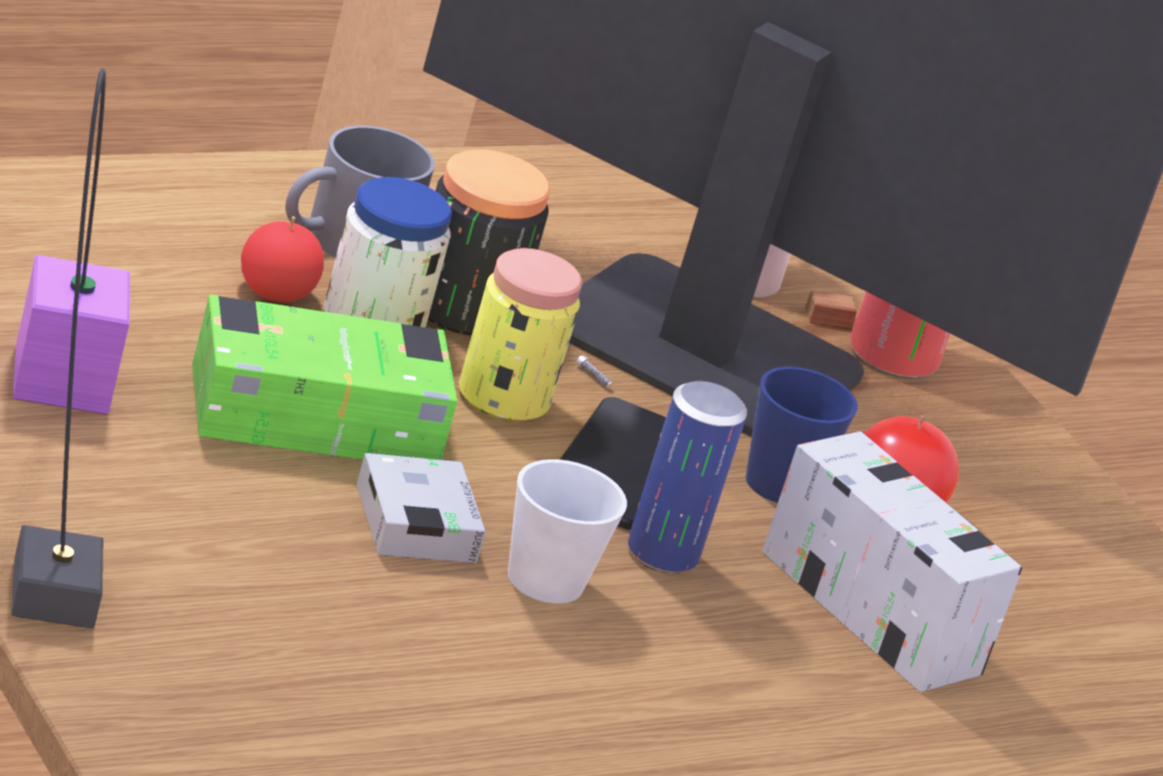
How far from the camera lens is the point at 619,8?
3.114 meters

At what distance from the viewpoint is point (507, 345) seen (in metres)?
2.985

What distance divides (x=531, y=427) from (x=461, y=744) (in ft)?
1.365

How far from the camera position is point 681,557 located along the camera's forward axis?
113.82 inches

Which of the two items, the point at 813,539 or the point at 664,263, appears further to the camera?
the point at 664,263

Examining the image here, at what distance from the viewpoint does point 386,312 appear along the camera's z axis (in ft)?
9.993

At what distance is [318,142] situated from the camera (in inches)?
192.59

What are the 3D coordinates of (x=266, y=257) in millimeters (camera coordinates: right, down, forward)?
(-234, -97, 3050)

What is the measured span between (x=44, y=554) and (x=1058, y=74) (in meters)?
0.821

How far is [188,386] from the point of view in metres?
2.951

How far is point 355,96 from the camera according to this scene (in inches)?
189.18

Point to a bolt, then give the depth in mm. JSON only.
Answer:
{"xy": [593, 371], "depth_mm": 3105}

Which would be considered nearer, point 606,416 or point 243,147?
point 606,416

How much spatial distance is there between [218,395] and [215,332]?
5.1 cm

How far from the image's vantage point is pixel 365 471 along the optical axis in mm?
2876

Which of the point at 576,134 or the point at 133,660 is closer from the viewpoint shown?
the point at 133,660

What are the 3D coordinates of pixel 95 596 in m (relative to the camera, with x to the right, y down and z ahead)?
(-0.314, 0.135, 2.653)

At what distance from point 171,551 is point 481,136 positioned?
272.1 centimetres

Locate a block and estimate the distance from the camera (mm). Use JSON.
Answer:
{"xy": [830, 309], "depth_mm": 3265}
